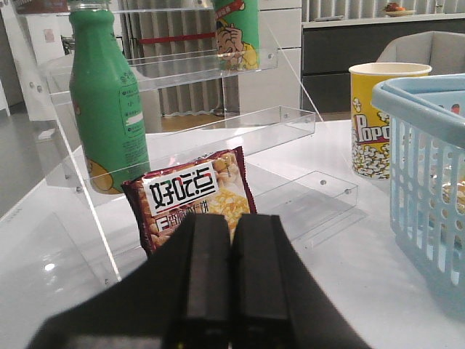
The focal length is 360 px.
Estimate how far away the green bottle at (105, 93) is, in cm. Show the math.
Actual size ≈ 6.5 cm
Opposite edges: (72, 101), (139, 87)
Apparent size = √((139 − 72)² + (101 − 87)²) = 68 px
Distance from the camera = focal length × actual size ÷ apparent size = 360 × 6.5 ÷ 68 = 34.4 cm
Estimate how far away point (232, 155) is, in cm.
40.3
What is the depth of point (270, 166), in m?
0.683
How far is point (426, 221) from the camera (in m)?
0.353
